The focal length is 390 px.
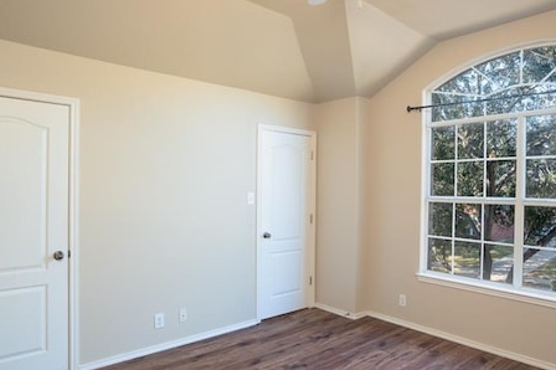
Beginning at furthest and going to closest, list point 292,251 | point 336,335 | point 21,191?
1. point 292,251
2. point 336,335
3. point 21,191

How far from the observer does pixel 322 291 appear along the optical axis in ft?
15.4

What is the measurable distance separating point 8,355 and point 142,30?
2602 mm

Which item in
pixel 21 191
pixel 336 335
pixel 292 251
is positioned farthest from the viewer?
pixel 292 251

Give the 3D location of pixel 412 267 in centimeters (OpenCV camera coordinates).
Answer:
(143, 87, 397)

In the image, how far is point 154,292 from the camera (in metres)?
3.63

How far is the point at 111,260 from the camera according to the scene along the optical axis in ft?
11.2

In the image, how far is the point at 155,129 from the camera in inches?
143

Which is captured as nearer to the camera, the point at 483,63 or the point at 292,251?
the point at 483,63

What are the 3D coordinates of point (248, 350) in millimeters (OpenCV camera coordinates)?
(-251, 1510, 3583)

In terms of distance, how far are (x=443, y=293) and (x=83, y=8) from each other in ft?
12.6

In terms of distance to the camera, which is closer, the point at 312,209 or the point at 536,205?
the point at 536,205

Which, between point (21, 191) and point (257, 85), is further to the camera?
point (257, 85)

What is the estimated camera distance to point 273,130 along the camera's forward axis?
174 inches

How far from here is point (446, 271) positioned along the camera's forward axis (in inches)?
149

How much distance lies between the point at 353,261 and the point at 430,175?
1.27 m

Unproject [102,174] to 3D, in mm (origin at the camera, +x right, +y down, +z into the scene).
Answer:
(-1411, -82, 3386)

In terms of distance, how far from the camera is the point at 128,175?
138 inches

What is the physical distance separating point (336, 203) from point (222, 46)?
6.85 ft

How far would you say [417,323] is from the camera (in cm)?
390

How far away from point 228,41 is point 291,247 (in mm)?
2343

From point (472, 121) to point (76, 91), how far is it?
3431 millimetres

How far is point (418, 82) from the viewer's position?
3.93 meters
